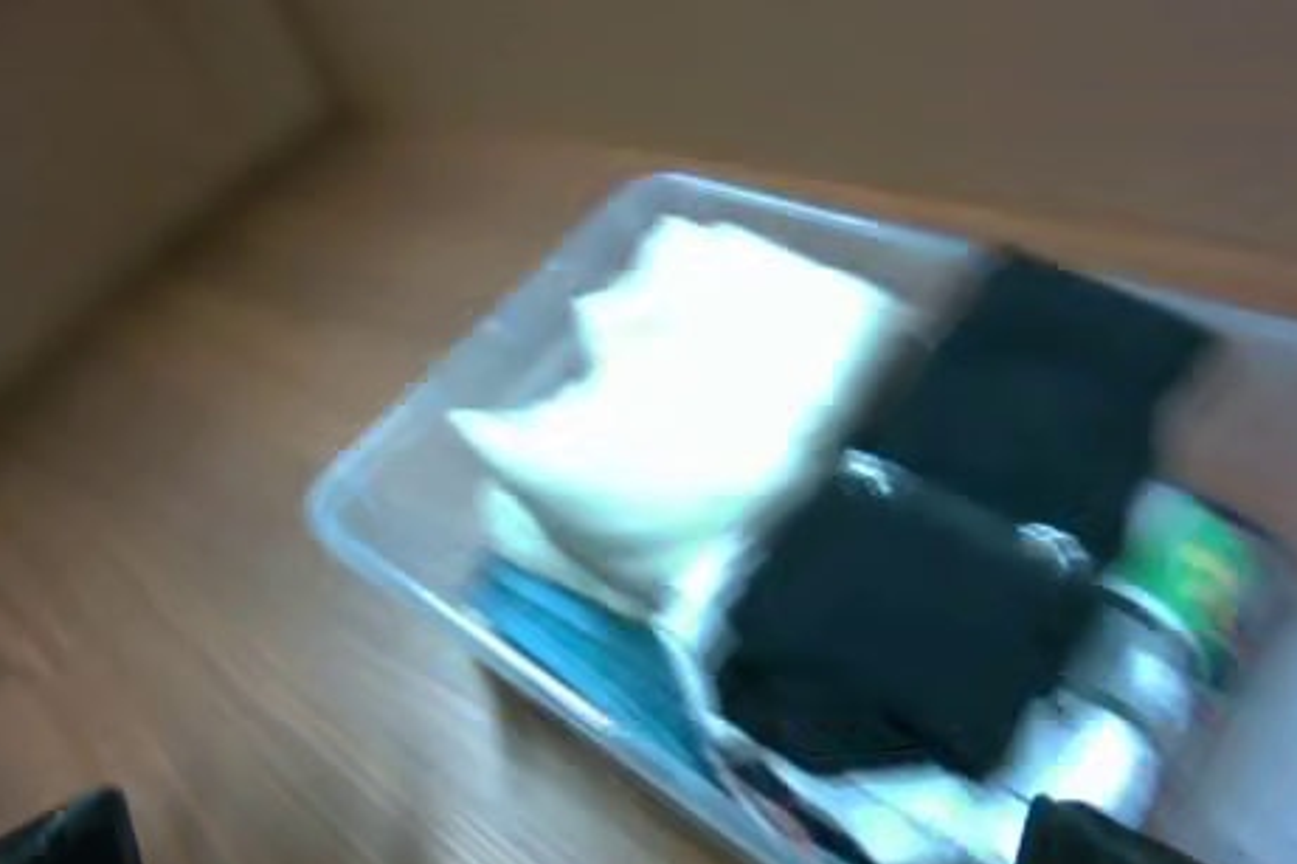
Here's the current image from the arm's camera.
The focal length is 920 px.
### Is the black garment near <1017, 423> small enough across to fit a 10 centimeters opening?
Yes.

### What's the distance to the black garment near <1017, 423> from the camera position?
Close to 0.331 meters.

